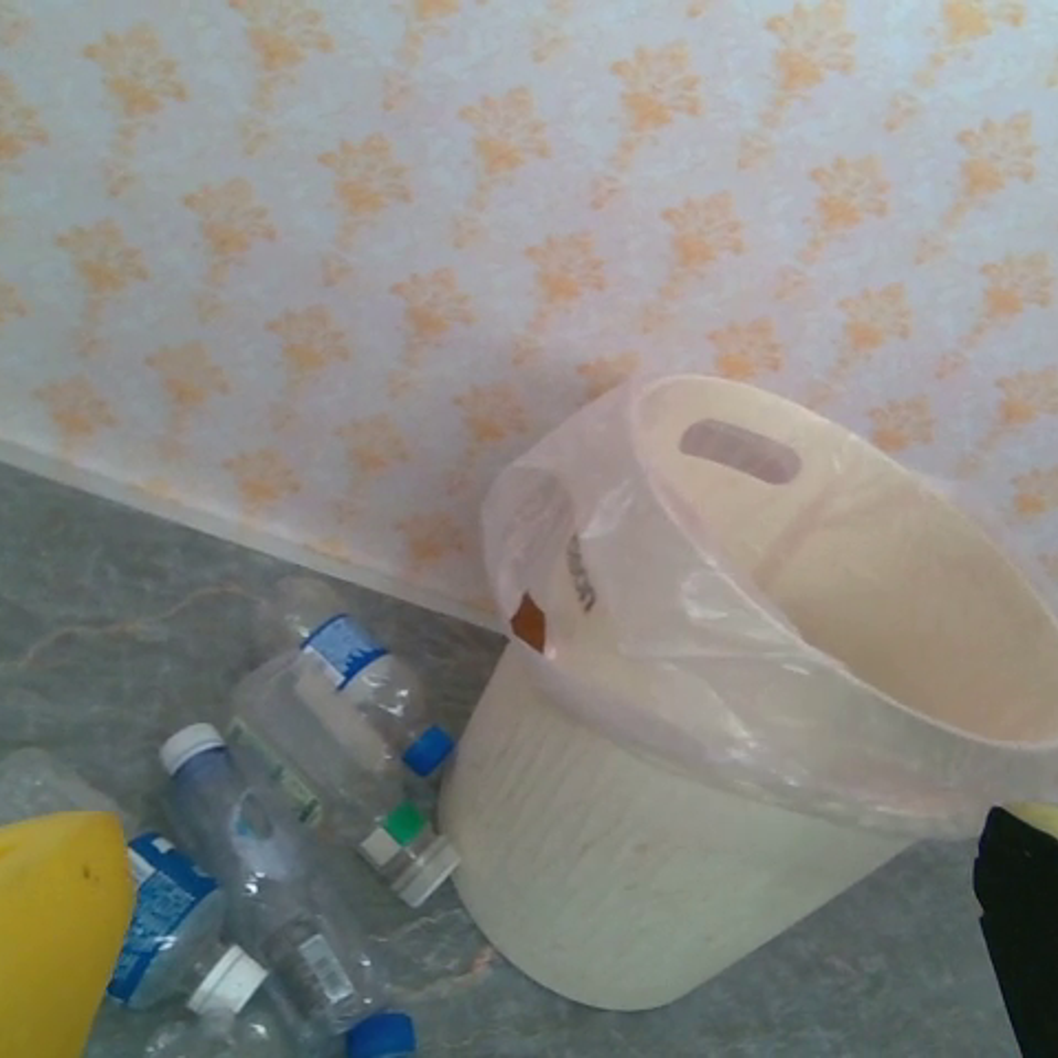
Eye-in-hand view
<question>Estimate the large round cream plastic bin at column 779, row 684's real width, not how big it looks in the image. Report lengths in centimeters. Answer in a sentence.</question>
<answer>The real width of the large round cream plastic bin at column 779, row 684 is roughly 36.4cm.</answer>
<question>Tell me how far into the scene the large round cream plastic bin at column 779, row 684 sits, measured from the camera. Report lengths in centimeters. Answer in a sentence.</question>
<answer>In this image, the depth of the large round cream plastic bin at column 779, row 684 is roughly 33.1cm.</answer>
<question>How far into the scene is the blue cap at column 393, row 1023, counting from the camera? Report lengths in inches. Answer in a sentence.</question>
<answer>The depth of the blue cap at column 393, row 1023 is 16.2in.</answer>
